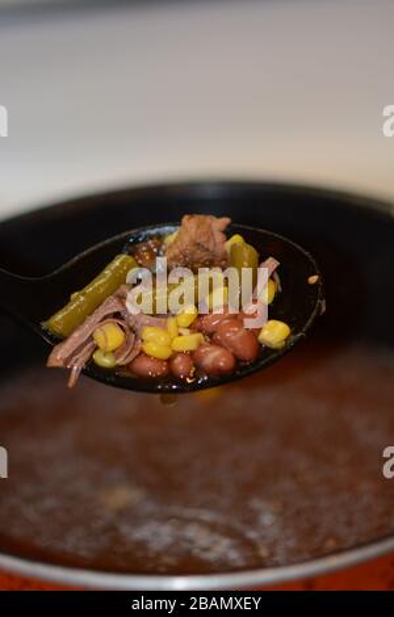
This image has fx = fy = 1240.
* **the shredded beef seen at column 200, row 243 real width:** 1.9 centimeters
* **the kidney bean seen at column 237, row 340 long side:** 1.4 centimeters
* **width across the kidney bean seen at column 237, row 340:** 0.8 centimeters
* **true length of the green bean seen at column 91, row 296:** 3.4 centimeters
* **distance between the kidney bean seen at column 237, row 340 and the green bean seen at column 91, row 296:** 5.1 centimeters
